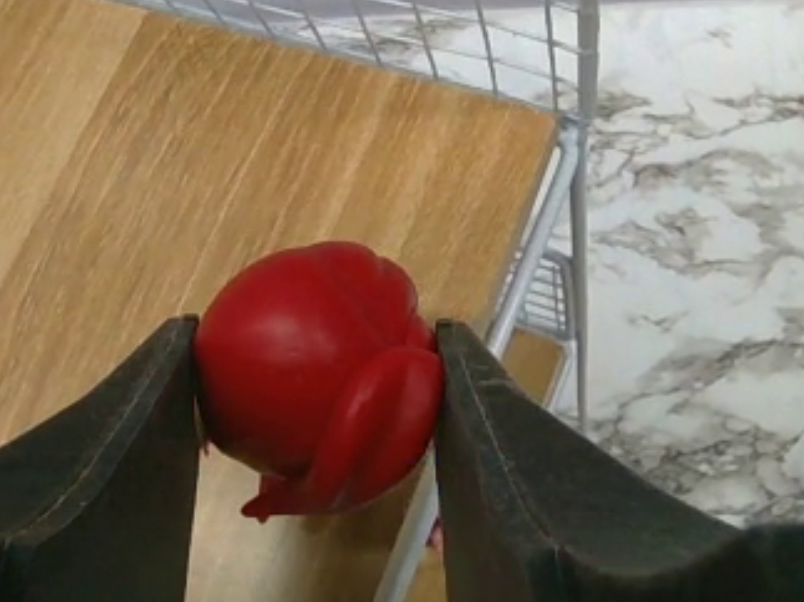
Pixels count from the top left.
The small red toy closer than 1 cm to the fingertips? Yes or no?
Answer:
no
